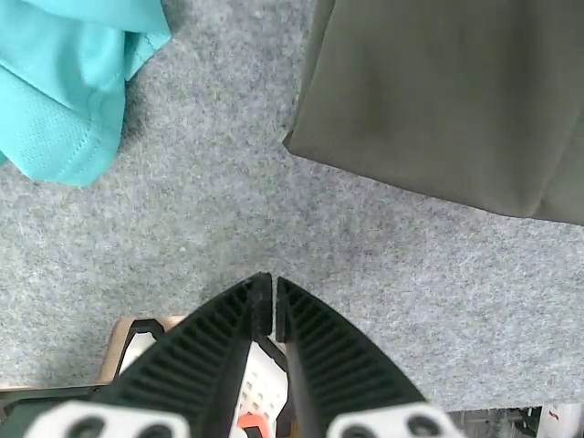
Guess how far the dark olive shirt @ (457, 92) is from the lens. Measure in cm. 15.4 cm
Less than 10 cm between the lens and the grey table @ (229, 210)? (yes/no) no
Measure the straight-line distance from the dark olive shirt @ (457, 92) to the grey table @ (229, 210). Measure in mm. 122 mm
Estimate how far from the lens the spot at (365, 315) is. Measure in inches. 9.6 in
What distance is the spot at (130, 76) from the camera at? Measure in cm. 18.8 cm
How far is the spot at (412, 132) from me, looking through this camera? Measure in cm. 16.2 cm
